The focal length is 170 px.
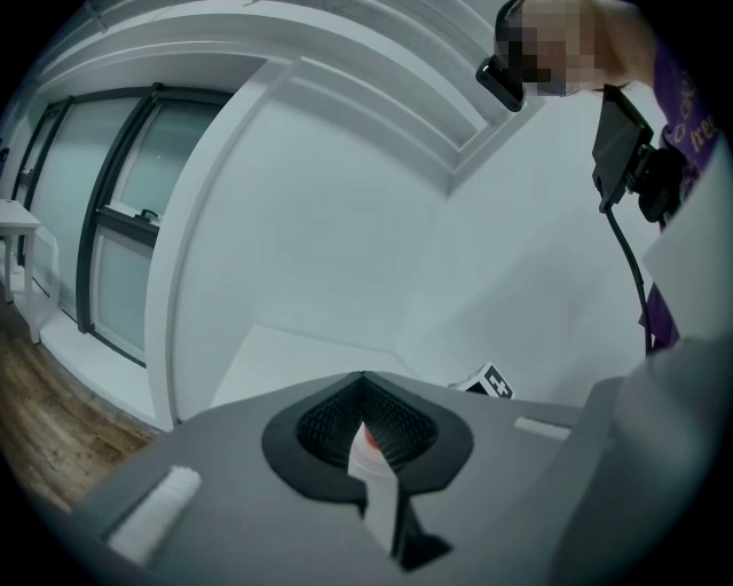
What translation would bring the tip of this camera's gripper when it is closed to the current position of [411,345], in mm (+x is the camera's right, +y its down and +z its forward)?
(192, 177, 593)

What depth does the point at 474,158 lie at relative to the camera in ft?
2.119

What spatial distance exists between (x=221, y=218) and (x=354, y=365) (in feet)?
2.190

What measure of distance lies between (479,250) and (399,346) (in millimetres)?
525

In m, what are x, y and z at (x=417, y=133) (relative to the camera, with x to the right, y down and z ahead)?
(0.248, -0.741, 0.624)

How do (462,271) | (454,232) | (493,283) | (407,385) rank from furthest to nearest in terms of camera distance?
(454,232), (462,271), (493,283), (407,385)

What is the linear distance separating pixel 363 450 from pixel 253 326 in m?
0.496

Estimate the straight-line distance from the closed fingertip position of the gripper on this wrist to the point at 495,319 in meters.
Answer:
0.502

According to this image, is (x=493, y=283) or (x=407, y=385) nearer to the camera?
(x=407, y=385)

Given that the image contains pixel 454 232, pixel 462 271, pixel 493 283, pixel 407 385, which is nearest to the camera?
pixel 407 385

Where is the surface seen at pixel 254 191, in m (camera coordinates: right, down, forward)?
(-0.368, -0.334, 0.476)

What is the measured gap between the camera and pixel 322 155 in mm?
524

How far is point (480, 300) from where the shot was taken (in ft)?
1.637

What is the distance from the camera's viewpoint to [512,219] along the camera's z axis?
1.488 feet

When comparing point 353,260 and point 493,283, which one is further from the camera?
point 353,260

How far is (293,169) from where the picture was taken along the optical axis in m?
0.504

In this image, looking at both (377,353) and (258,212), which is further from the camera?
(377,353)

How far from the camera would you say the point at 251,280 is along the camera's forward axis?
52.9 centimetres

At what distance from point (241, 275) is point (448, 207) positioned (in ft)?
3.034

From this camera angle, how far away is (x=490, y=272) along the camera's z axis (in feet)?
1.609

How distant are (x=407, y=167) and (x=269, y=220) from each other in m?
0.597

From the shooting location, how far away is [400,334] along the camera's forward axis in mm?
784

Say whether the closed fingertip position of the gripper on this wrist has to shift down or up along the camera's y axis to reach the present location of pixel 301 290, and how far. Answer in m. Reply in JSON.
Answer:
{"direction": "up", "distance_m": 0.057}

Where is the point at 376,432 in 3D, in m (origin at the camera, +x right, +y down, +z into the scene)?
(0.007, 0.089, 0.091)

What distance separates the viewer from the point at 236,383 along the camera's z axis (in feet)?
0.880

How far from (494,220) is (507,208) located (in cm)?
6.5

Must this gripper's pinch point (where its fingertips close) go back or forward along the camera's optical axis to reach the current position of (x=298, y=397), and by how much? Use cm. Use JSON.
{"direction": "back", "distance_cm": 3.7}
